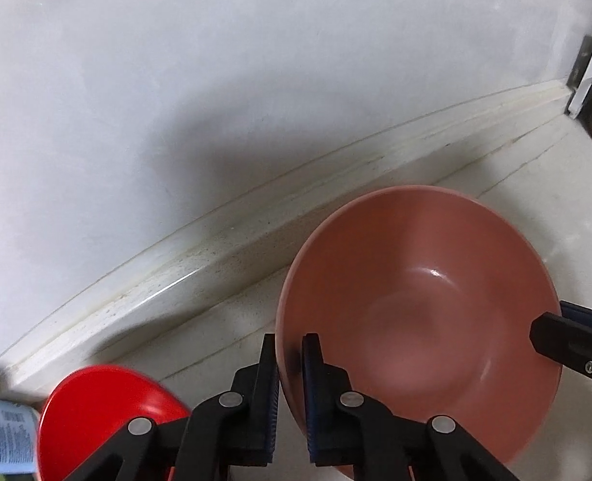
Operator: What is the depth value of the white counter seen at (530, 165)?
Robot: 0.227 meters
Operator: What distance separates pixel (217, 17) from the camera?
Robot: 0.075 meters
Operator: quick q: pixel (245, 414) farther from cam than the large pink bowl seen at (419, 296)? True or false?
Robot: false
Operator: How far is the smaller red bowl seen at (100, 412) from me, looking through this camera?
Robot: 0.110 meters
